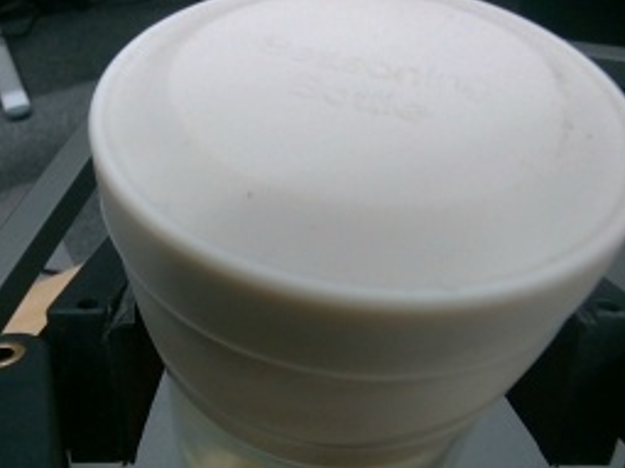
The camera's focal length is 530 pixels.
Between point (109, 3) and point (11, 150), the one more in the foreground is point (11, 150).
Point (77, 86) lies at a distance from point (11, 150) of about 0.35 m.
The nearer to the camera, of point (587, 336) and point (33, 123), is point (587, 336).
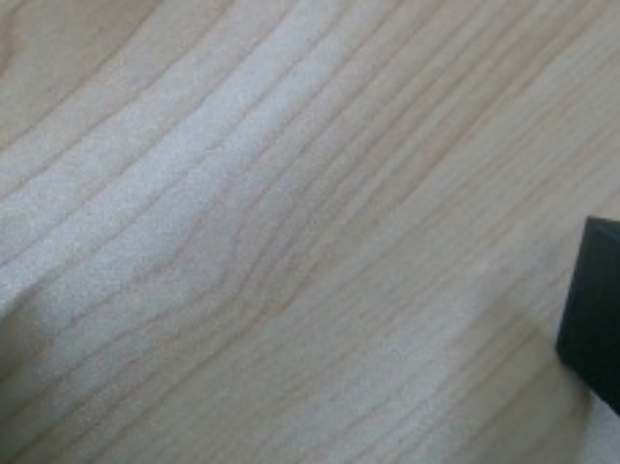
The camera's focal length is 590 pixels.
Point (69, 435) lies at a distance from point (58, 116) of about 0.07 m.
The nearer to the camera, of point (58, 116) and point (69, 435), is point (69, 435).
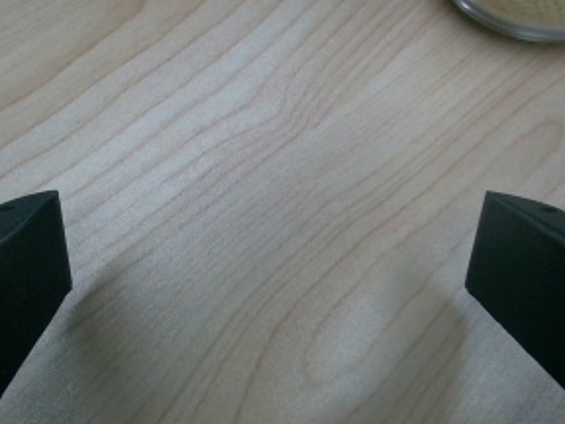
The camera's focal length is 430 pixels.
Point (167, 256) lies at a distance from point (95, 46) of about 0.08 m.
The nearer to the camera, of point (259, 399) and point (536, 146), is point (259, 399).
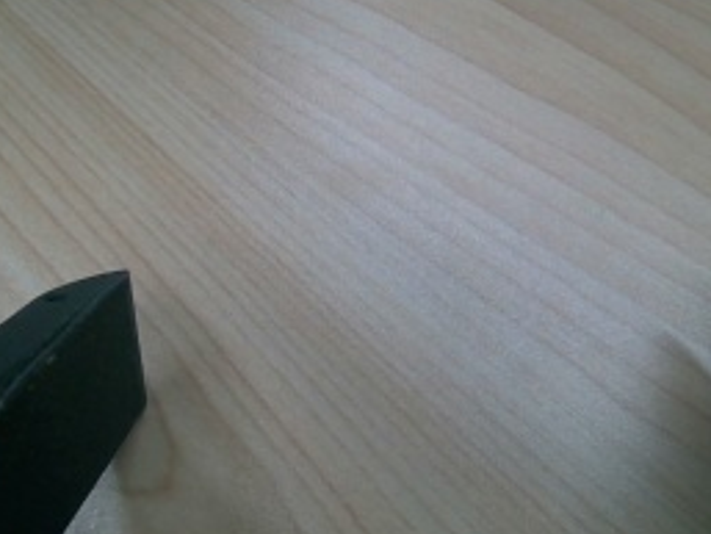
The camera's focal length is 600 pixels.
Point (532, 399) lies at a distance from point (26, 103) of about 0.15 m.
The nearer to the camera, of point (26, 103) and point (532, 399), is point (532, 399).
